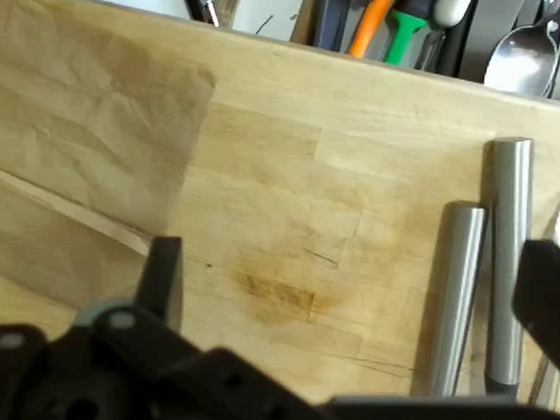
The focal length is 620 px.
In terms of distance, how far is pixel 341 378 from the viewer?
46.8 centimetres

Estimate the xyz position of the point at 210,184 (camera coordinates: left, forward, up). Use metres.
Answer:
(0.049, 0.429, 0.018)

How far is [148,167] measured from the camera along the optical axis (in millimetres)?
429

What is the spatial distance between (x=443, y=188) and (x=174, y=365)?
33.8 centimetres

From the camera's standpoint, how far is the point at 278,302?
1.488 feet

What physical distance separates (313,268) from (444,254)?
87mm

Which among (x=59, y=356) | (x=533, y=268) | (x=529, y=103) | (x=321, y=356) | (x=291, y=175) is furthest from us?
(x=321, y=356)

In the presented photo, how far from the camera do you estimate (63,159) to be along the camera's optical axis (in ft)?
1.424

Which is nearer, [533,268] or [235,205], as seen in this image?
[533,268]

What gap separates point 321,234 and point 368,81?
0.108 metres

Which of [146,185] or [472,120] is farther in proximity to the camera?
[146,185]

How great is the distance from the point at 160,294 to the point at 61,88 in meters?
0.331

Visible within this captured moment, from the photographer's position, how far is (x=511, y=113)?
1.271ft

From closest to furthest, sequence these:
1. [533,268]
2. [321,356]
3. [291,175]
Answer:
[533,268] → [291,175] → [321,356]

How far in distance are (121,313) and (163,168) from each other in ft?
1.055

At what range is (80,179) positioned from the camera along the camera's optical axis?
1.436 feet

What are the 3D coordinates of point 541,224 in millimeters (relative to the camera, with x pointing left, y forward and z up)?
(-164, 408, -9)

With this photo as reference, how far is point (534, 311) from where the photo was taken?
0.156 m

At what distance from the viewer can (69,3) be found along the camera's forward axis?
0.396 metres

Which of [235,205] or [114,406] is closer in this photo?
[114,406]

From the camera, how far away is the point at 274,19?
1.887ft

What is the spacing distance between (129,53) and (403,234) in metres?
0.219

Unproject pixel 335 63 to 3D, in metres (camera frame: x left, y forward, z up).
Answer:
(-0.034, 0.390, 0.091)
